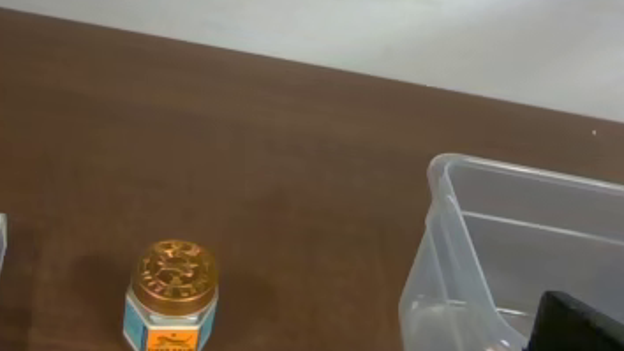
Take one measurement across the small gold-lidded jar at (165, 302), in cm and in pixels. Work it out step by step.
Physical span ≈ 4.1 cm
Endpoints: (125, 298), (214, 309)
Span in the image = √((214 - 125)² + (309 - 298)²) = 90 px
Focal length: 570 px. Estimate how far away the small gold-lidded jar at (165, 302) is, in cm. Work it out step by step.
Distance = focal length · physical span / span in the image = 570 · 4.1 / 90 = 26.0 cm
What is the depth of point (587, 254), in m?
0.316
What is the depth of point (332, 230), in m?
0.390
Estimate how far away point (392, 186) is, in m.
0.452
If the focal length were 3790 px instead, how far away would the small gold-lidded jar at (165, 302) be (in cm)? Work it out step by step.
Distance = focal length · physical span / span in the image = 3790 · 4.1 / 90 = 172.7 cm
